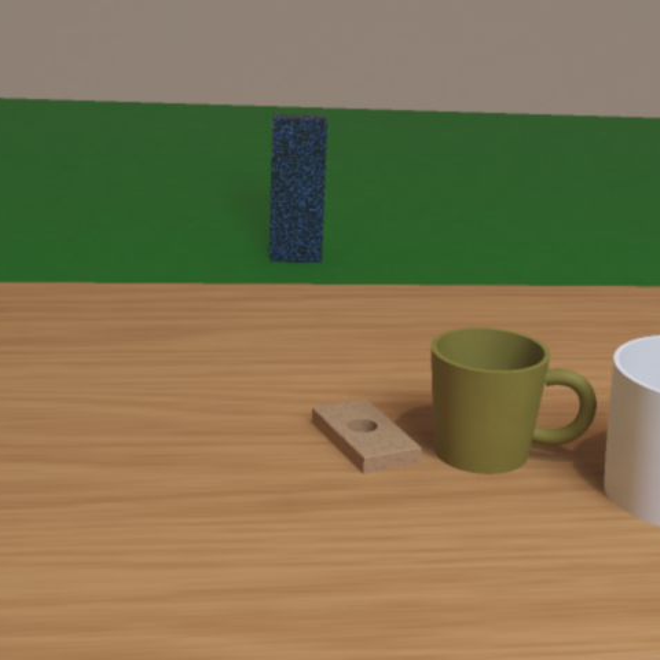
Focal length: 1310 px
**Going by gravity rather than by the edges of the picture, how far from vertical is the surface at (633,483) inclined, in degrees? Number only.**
3

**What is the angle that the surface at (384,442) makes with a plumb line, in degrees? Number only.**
90

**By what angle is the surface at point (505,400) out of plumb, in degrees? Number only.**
5

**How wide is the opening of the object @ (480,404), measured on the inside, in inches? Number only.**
2.5

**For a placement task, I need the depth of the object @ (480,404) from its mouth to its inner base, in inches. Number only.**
2.5

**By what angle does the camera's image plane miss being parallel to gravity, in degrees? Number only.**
21

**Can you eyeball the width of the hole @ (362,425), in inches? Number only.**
0.7

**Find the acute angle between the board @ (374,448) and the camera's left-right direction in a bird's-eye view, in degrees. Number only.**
65

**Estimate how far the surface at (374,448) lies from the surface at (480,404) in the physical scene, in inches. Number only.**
2.7

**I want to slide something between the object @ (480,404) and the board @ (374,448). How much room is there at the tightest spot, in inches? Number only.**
0.5

